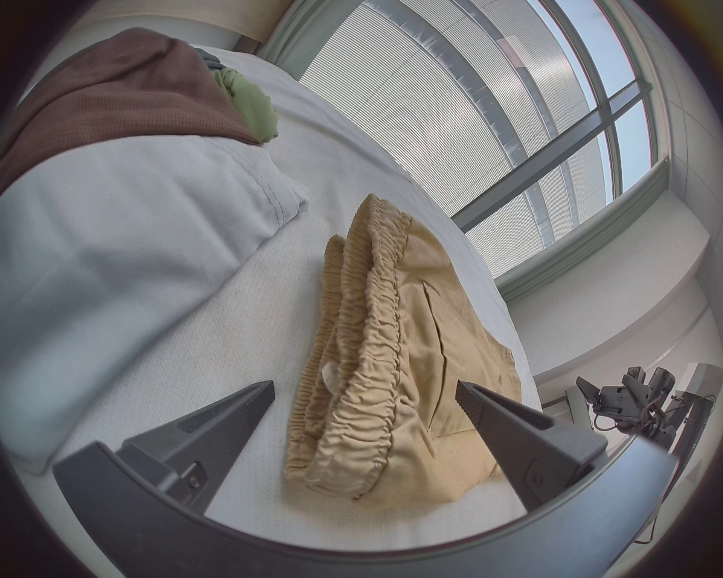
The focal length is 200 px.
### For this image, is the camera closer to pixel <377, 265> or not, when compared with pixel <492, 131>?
Yep

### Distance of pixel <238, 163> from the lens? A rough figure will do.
Approx. 9 centimetres

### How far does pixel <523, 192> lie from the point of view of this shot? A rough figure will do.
Approx. 102 centimetres

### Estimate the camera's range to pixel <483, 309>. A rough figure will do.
Approx. 46 centimetres

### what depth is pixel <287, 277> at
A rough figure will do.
Approx. 12 centimetres

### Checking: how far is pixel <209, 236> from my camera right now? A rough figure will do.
Approx. 8 centimetres

